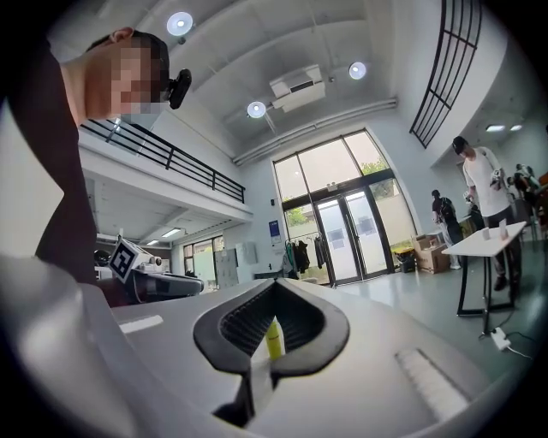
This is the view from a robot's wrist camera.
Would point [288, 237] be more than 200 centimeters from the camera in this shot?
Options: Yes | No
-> Yes
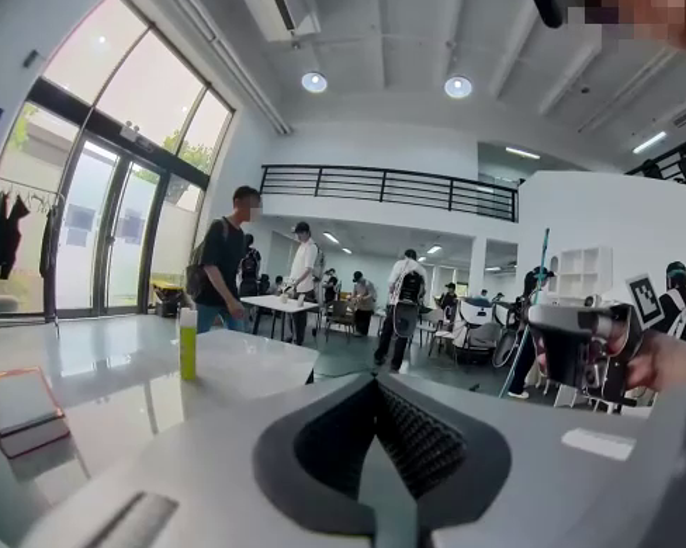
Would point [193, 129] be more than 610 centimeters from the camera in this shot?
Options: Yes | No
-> No
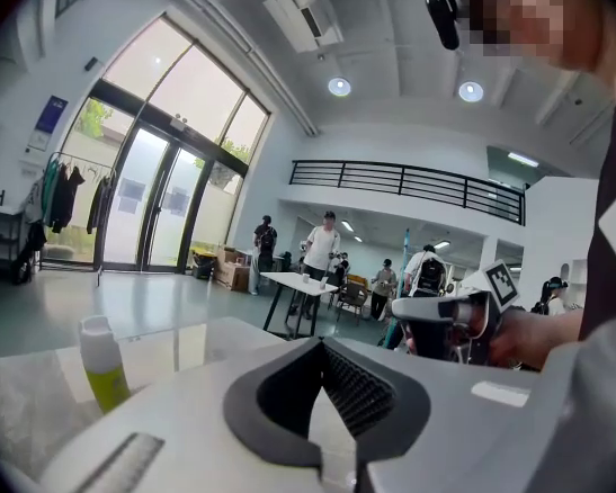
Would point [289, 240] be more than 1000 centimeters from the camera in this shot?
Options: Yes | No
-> No
